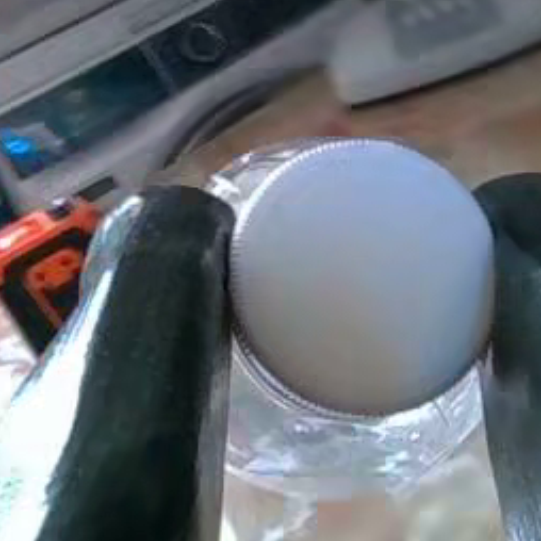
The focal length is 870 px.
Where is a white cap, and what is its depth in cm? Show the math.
Location: (361, 246)
Edge pixels: (361, 141), (361, 414)
Apparent size = 414 − 141 = 273 px
True size ≈ 2.8 cm
Distance = focal length × true size / apparent size = 870 × 2.8 / 273 = 8.9 cm
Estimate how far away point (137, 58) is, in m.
1.079
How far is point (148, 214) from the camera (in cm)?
9.1
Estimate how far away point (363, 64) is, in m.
0.846
